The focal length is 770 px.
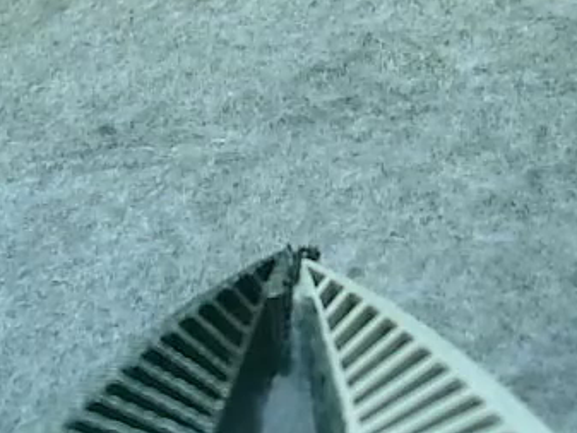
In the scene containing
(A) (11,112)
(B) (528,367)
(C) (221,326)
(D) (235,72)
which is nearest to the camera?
(C) (221,326)

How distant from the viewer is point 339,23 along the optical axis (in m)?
0.222

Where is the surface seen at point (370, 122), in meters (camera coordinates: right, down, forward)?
(0.022, -0.025, 0.205)

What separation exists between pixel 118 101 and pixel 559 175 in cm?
13.7

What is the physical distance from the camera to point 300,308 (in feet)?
0.387

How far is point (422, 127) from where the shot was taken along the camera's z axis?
19.8 centimetres

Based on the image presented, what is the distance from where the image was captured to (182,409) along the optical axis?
92mm

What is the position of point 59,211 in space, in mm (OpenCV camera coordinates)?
(-69, -2, 236)

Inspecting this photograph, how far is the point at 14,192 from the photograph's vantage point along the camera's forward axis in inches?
9.71

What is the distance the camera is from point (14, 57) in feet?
0.897

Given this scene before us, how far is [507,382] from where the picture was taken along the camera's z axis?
0.166 m

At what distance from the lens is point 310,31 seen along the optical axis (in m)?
0.225

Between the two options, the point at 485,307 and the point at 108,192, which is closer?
the point at 485,307

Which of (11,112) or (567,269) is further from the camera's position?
(11,112)

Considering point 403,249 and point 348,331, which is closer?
point 348,331

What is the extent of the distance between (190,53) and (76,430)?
0.169m

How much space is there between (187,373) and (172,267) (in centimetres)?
11.5

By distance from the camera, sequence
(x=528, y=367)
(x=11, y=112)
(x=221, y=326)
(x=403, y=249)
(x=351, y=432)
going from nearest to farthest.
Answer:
(x=351, y=432) → (x=221, y=326) → (x=528, y=367) → (x=403, y=249) → (x=11, y=112)

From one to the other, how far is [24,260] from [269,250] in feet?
0.261

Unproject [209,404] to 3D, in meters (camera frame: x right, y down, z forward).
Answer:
(-0.009, 0.022, 0.093)

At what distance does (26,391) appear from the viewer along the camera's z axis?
8.46 inches

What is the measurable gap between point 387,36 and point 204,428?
14.9 cm

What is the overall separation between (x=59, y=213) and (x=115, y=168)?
0.070 ft
